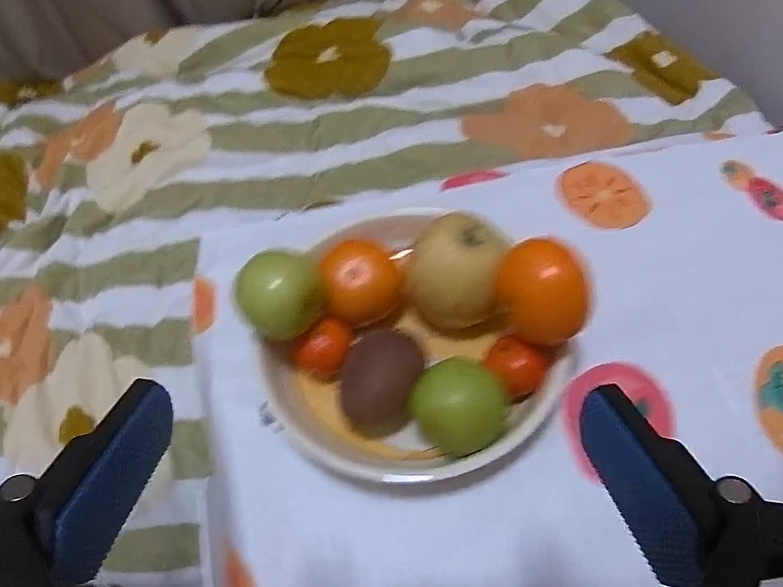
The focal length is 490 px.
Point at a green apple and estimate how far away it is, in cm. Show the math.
Location: (459, 403)
Edge pixels: (427, 439), (492, 374)
Apparent size = sqrt((492 - 427)**2 + (439 - 374)**2) = 92 px
Real size ~ 4.8 cm
Depth = focal length * real size / apparent size = 490 * 4.8 / 92 = 25.6 cm
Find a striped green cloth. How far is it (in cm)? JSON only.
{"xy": [62, 205], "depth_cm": 75.0}
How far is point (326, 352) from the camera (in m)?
0.291
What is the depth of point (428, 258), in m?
0.295
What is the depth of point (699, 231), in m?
0.357
